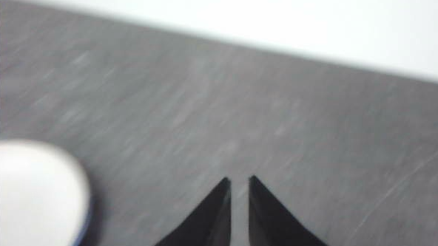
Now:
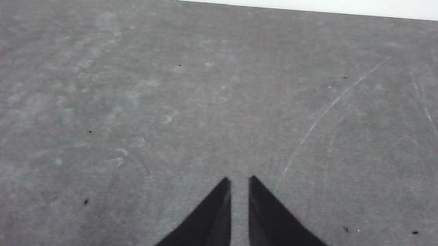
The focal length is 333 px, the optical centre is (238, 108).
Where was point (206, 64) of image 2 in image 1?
[278, 130]
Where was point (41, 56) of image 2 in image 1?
[148, 105]
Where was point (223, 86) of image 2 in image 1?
[289, 158]
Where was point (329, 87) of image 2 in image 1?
[386, 173]
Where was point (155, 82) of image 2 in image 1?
[233, 145]
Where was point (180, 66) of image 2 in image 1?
[255, 129]
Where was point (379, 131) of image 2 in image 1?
[424, 233]
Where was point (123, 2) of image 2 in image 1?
[212, 47]
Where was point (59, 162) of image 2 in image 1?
[161, 218]
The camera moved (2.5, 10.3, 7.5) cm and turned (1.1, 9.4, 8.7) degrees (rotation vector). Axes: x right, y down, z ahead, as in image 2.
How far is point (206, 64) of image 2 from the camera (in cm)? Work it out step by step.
Match in image 1: (278, 130)
Lens distortion: small
Without the rotation = (278, 130) rotated by (-1.1, -9.4, -8.7) degrees = (227, 134)
Parallax in y = 134 - 64 = 70 px
Pixels from centre = 134 - 108 = 26 px
Depth = (focal length * move down - pixels from centre * move ahead) / parallax = (333 * 10.3 - 26 * 7.5) / 70 = (3429.9 - 195) / 70 = 3234.9 / 70 = 46.2 cm
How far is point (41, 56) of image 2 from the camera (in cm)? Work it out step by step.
Match in image 1: (148, 105)
Lens distortion: small
Without the rotation = (148, 105) rotated by (-1.1, -9.4, -8.7) degrees = (87, 130)
Parallax in y = 130 - 56 = 74 px
Pixels from centre = 130 - 108 = 22 px
Depth = (focal length * move down - pixels from centre * move ahead) / parallax = (333 * 10.3 - 22 * 7.5) / 74 = (3429.9 - 165) / 74 = 3264.9 / 74 = 44.1 cm
